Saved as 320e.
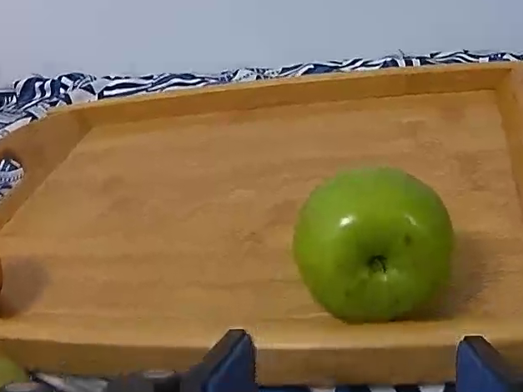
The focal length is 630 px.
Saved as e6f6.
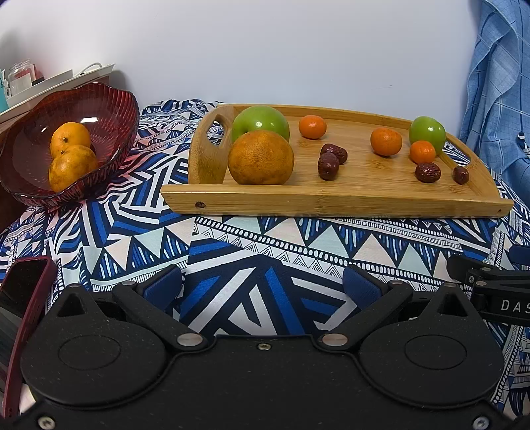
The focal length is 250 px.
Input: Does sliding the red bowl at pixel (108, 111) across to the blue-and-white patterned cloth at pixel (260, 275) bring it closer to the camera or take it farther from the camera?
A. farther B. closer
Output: B
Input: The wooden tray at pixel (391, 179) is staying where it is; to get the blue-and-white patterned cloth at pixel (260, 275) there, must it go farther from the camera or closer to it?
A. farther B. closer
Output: A
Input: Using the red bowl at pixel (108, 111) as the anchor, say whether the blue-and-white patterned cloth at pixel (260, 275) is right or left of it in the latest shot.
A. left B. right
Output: B
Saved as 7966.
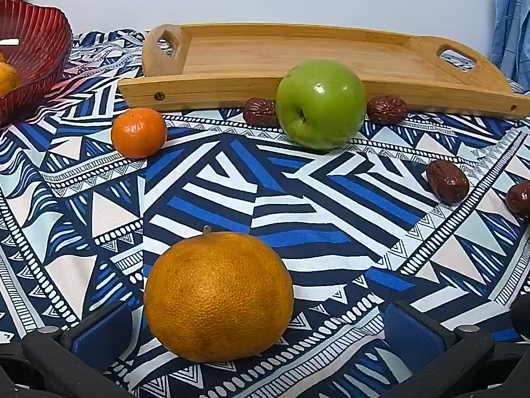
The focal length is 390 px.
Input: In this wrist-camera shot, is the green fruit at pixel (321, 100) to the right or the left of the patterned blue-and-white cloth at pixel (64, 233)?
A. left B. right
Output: B
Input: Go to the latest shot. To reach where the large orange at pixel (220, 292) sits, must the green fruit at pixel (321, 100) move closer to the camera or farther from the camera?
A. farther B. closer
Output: B
